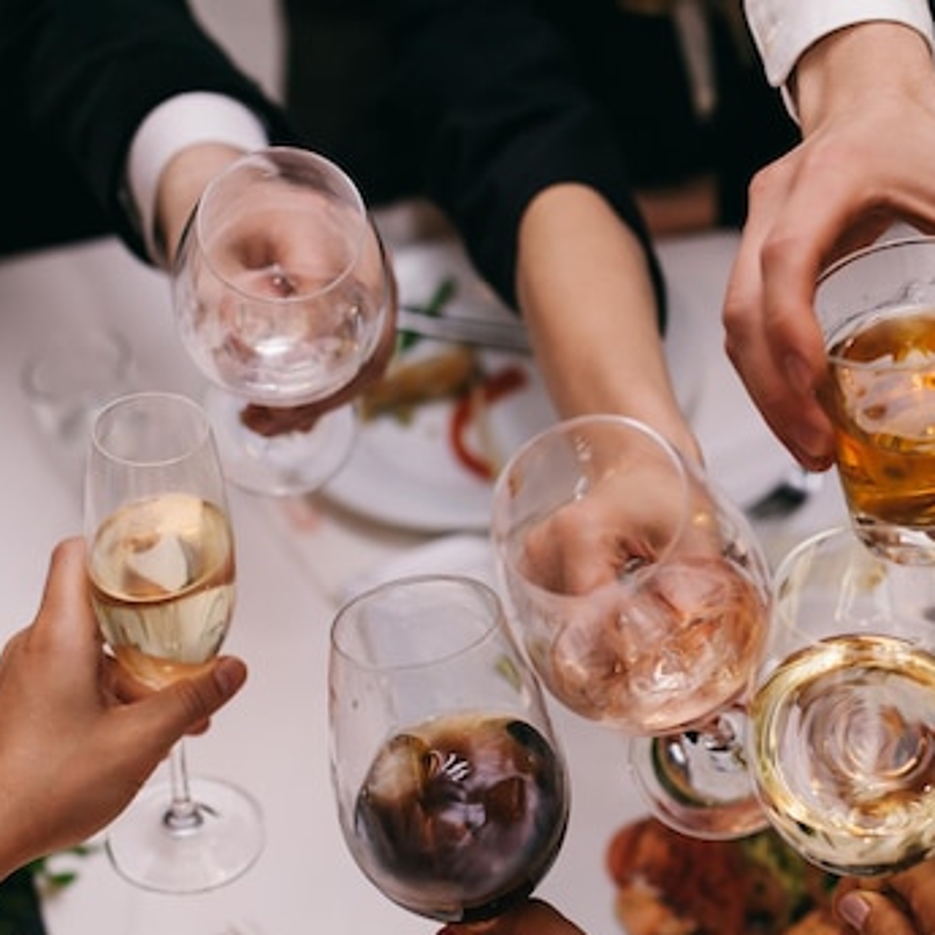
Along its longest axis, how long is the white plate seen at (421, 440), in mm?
239 mm
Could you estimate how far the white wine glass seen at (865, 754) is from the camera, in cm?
109.6 cm
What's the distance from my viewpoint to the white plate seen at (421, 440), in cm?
141.7 cm
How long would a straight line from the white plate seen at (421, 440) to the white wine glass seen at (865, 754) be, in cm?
40.9 cm
